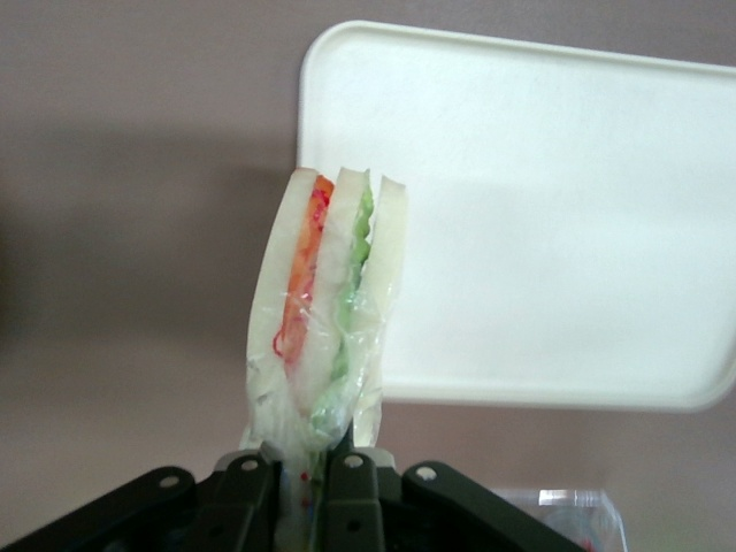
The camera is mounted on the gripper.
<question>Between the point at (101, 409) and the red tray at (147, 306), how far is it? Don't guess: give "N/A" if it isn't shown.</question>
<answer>N/A</answer>
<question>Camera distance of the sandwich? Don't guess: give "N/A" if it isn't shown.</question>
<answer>13.0 centimeters</answer>
